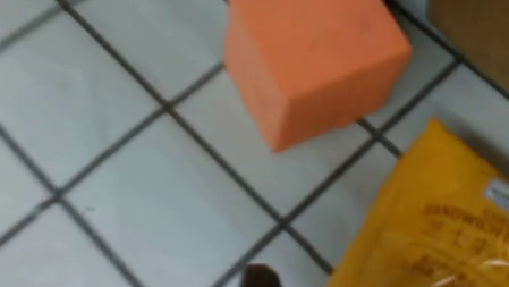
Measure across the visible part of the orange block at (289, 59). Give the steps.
Actual size ≈ 4.6 cm
Edges: (236, 87), (386, 9)
Apparent size = √((386 - 236)² + (87 - 9)²) = 169 px
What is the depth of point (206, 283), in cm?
17.6
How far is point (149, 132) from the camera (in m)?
0.193
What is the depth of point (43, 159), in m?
0.187
